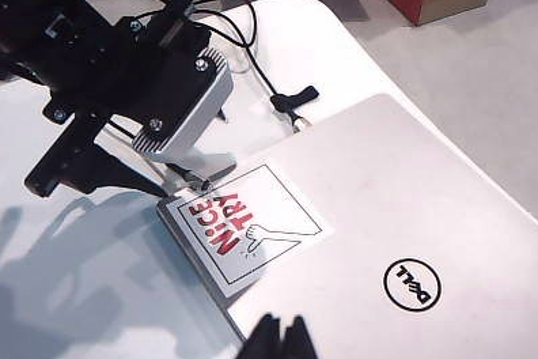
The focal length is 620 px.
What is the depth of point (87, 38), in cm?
39.2
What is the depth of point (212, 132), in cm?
54.0
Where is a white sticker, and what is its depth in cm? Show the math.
Position in the image: (256, 219)
Edge pixels: (195, 250), (296, 186)
Span in pixels = √((296 - 195)² + (250 - 186)²) = 120 px
Physical span ≈ 8.9 cm
Depth = focal length × physical span / span in pixels = 620 × 8.9 / 120 = 46.0 cm
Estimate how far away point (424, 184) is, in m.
0.495
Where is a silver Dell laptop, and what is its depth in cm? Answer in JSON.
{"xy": [451, 317], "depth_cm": 41.5}
